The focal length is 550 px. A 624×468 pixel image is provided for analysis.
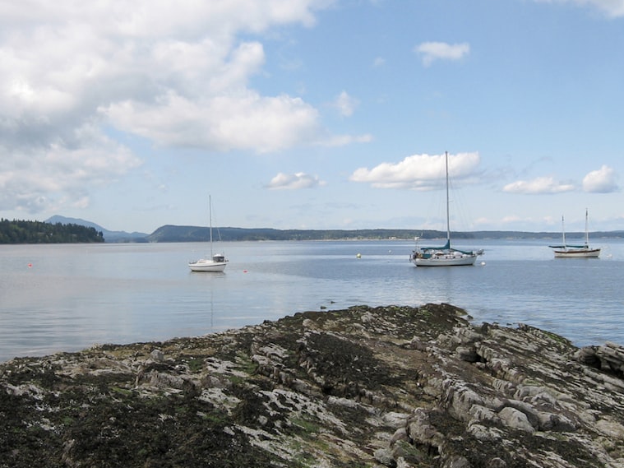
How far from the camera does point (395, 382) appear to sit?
53.6ft

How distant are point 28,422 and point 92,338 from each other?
77.8ft

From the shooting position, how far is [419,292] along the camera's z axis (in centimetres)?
6687

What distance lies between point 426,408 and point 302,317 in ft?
60.3

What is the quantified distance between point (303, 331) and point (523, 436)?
12.6 metres

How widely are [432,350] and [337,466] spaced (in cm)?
1324

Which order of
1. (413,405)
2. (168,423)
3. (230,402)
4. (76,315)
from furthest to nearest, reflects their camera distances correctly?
(76,315) > (413,405) > (230,402) > (168,423)

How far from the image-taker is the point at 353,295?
60.2 m

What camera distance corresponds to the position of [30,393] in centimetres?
1136

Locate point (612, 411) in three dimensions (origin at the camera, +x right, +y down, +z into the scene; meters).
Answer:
(8.74, 5.19, 16.75)

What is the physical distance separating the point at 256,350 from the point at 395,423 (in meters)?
6.12

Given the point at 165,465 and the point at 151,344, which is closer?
the point at 165,465

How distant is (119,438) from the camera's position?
9268mm

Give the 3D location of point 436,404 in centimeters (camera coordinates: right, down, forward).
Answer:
(314, 432, 1427)

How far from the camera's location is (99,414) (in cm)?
1028

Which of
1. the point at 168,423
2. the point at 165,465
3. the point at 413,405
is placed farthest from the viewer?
the point at 413,405

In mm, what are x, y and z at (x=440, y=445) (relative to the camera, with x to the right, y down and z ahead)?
(2400, 3983, 10626)

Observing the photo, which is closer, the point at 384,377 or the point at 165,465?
the point at 165,465

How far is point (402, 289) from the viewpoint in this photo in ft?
232

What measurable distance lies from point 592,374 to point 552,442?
39.9ft

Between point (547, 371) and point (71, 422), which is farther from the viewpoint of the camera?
point (547, 371)

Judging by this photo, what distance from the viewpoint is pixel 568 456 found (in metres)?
11.0

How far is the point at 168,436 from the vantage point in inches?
378
